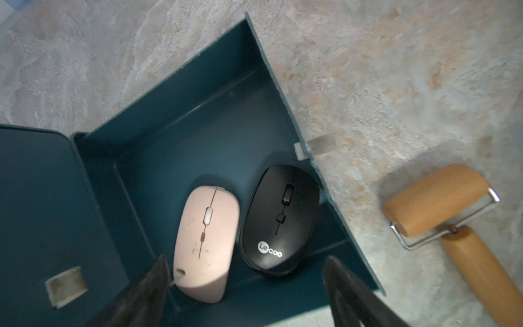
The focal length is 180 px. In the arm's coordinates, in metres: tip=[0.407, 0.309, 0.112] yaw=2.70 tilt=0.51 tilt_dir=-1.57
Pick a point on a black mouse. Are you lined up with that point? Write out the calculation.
Black mouse: pixel (278, 225)
Where the gripper would land: (269, 226)
Error right in the image ≈ 0.007 m
Error up in the image ≈ 0.001 m
Image right, in the arm's axes = (cos(yaw), sin(yaw)) = (cos(2.70), sin(2.70)) = (-0.904, 0.427)
Image up, in the arm's axes = (-sin(yaw), cos(yaw)) = (-0.427, -0.904)
Move = error right × image right + error up × image up = 0.007 × (-0.904, 0.427) + 0.001 × (-0.427, -0.904) = (-0.007, 0.002) m
Goal = tip + move = (0.407, 0.309) + (-0.007, 0.002) = (0.400, 0.311) m
Length of the move = √((-0.007)² + 0.002²) = 0.007 m
Lined up (within 0.02 m)? 0.007 < 0.02, so yes
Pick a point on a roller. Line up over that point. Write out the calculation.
Roller: pixel (445, 192)
Where the gripper would land: (269, 226)
Error right in the image ≈ 0.127 m
Error up in the image ≈ 0.031 m
Image right, in the arm's axes = (cos(yaw), sin(yaw)) = (cos(2.70), sin(2.70)) = (-0.904, 0.427)
Image up, in the arm's axes = (-sin(yaw), cos(yaw)) = (-0.427, -0.904)
Move = error right × image right + error up × image up = 0.127 × (-0.904, 0.427) + 0.031 × (-0.427, -0.904) = (-0.128, 0.026) m
Goal = tip + move = (0.407, 0.309) + (-0.128, 0.026) = (0.279, 0.335) m
Length of the move = √((-0.128)² + 0.026²) = 0.131 m
Lined up before moving (within 0.02 m)? 0.131 ≥ 0.02, so no
